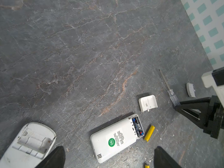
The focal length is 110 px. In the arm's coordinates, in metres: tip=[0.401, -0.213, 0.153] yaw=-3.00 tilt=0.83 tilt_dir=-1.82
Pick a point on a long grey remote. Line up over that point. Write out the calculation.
Long grey remote: pixel (19, 157)
Where the gripper would land: (80, 138)
Gap right in the picture ≈ -0.094 m
Gap up in the picture ≈ -0.021 m
Picture right, in the arm's axes = (cos(yaw), sin(yaw)) = (cos(-3.00), sin(-3.00)) = (-0.990, -0.141)
Picture up, in the arm's axes = (-sin(yaw), cos(yaw)) = (0.141, -0.990)
Move = gap right * picture right + gap up * picture up = -0.094 * (-0.990, -0.141) + (-0.021) * (0.141, -0.990) = (0.090, 0.034) m
Goal = tip + move = (0.401, -0.213) + (0.090, 0.034) = (0.491, -0.179) m
Distance to move = sqrt(0.090^2 + 0.034^2) = 0.096 m
Lined up before the move (within 0.02 m)? 0.096 >= 0.02, so no
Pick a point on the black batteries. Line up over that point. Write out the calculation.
Black batteries: pixel (138, 127)
Where the gripper would land: (80, 138)
Gap right in the picture ≈ 0.135 m
Gap up in the picture ≈ 0.020 m
Picture right, in the arm's axes = (cos(yaw), sin(yaw)) = (cos(-3.00), sin(-3.00)) = (-0.990, -0.141)
Picture up, in the arm's axes = (-sin(yaw), cos(yaw)) = (0.141, -0.990)
Move = gap right * picture right + gap up * picture up = 0.135 * (-0.990, -0.141) + 0.020 * (0.141, -0.990) = (-0.131, -0.039) m
Goal = tip + move = (0.401, -0.213) + (-0.131, -0.039) = (0.270, -0.252) m
Distance to move = sqrt((-0.131)^2 + (-0.039)^2) = 0.137 m
Lined up before the move (within 0.02 m)? 0.137 >= 0.02, so no
